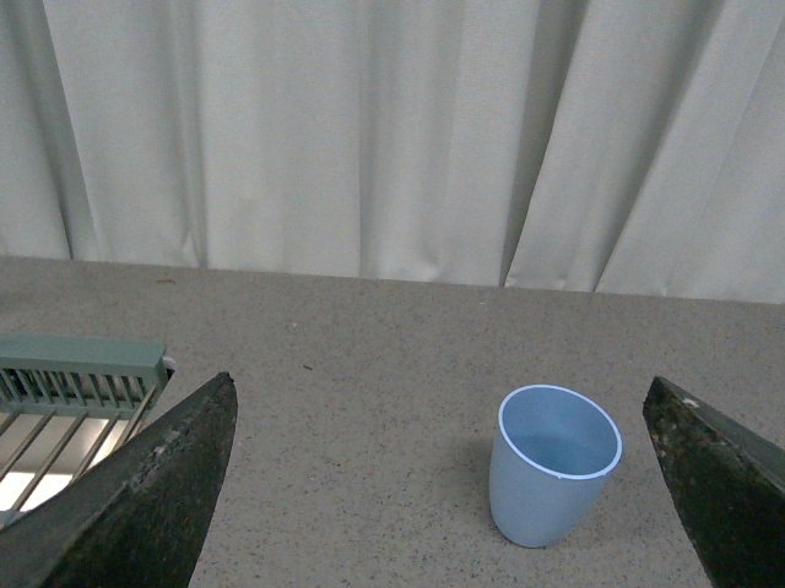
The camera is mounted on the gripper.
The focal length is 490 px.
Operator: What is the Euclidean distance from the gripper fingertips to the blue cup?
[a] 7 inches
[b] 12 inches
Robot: [b]
